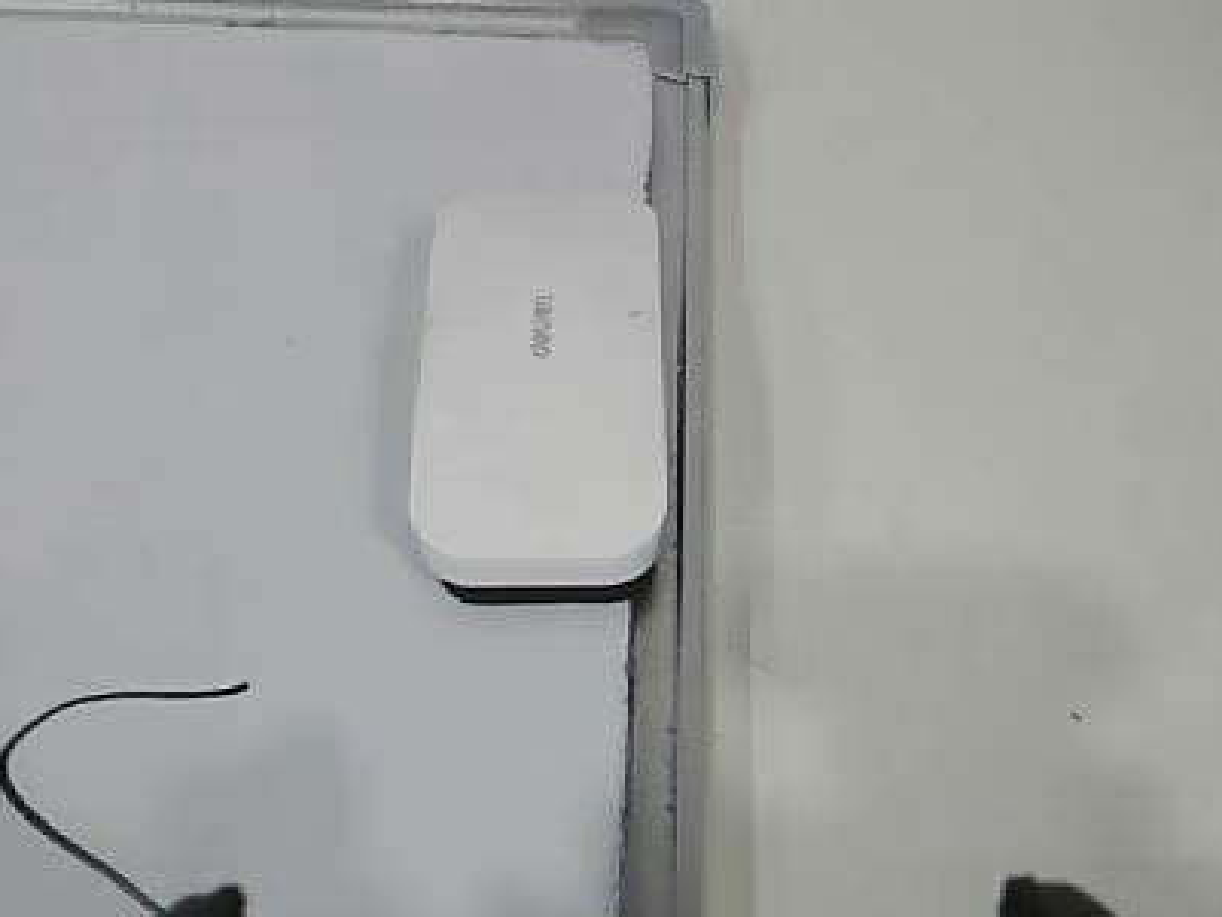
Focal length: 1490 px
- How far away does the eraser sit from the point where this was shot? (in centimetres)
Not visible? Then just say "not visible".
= 35.9
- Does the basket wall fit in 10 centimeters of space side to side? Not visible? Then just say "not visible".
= not visible
